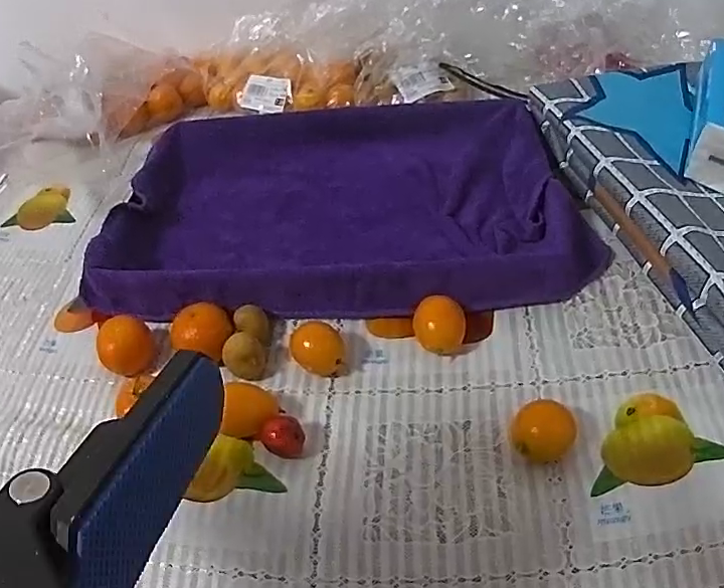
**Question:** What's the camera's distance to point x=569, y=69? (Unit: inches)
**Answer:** 21.5 in or so.

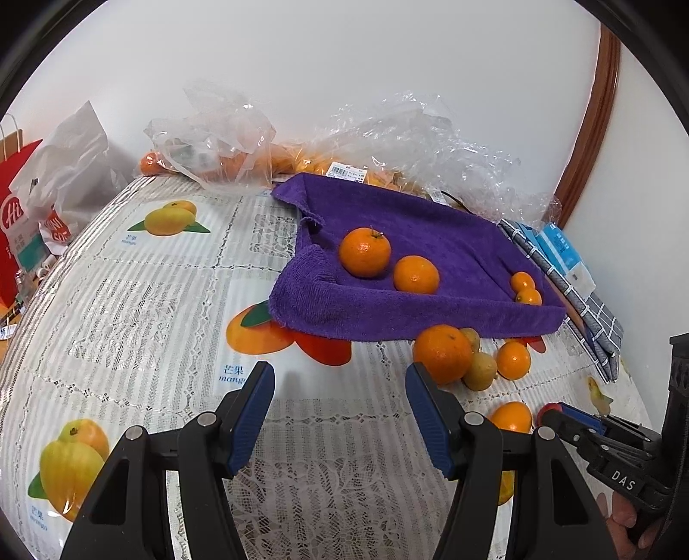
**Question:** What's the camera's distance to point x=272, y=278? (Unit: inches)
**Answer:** 7.9 in or so.

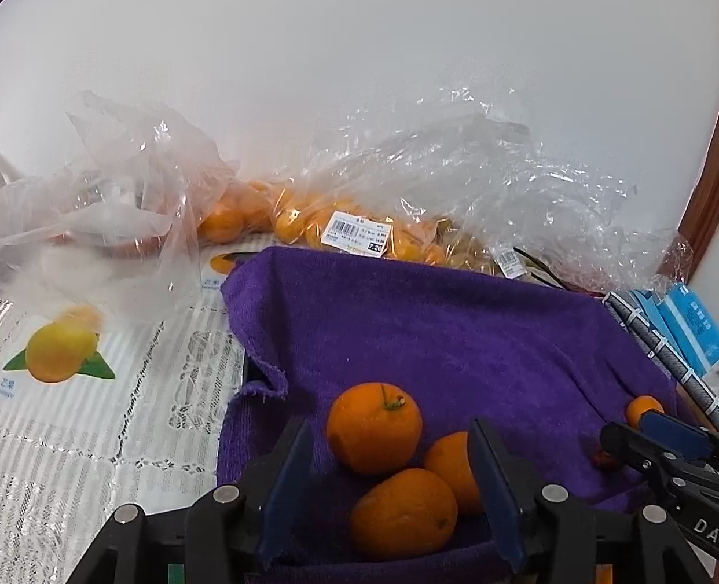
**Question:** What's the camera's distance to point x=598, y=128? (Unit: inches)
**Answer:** 15.3 in or so.

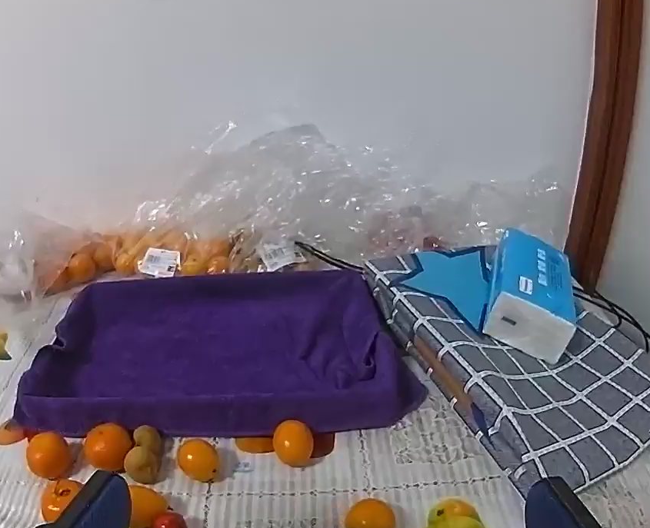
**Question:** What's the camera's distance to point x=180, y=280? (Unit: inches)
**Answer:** 21.1 in or so.

